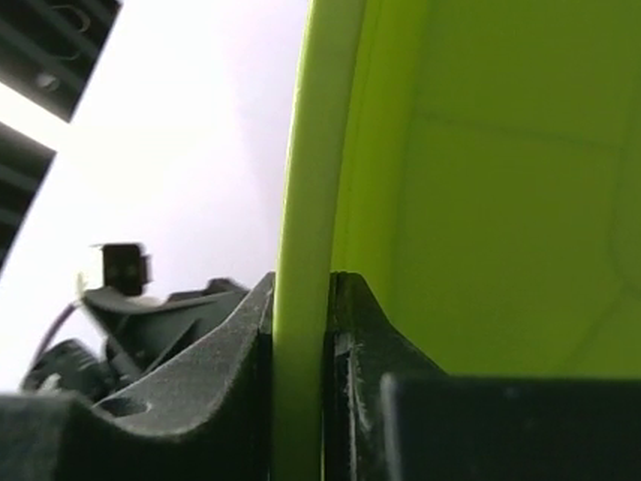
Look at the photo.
(1) Would you say pixel <238, 9> or pixel <315, 167> is farther from the camera?
Solution: Pixel <238, 9>
(2) Which sits in front relative to the camera, pixel <168, 327> or pixel <84, 2>?
Solution: Pixel <168, 327>
(3) What is the distance between the camera and pixel <98, 256>?
Solution: 49.5 cm
(4) How far into the scene is pixel <536, 144>, counting from the camera?
Solution: 16.3 cm
(5) What's the z-distance of pixel <622, 239> from the camera?
Solution: 16.6 cm
